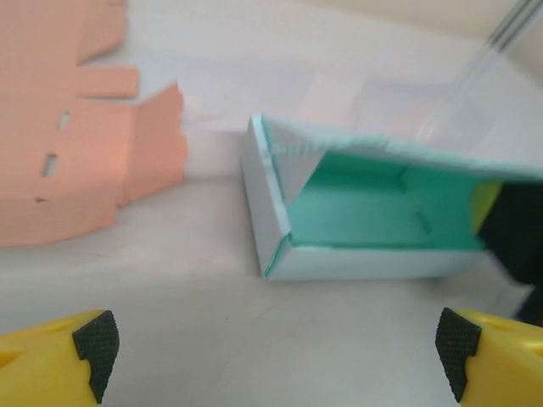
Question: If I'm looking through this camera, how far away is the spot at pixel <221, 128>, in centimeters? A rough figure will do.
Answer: ~27 centimeters

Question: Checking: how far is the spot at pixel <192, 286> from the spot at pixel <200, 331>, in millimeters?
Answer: ~26 millimeters

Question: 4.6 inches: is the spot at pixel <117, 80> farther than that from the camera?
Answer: Yes

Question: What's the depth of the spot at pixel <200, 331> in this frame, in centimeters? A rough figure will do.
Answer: ~17 centimeters

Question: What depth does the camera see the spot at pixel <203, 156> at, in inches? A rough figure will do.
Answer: ~10 inches

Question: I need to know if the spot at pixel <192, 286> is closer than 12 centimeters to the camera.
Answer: No

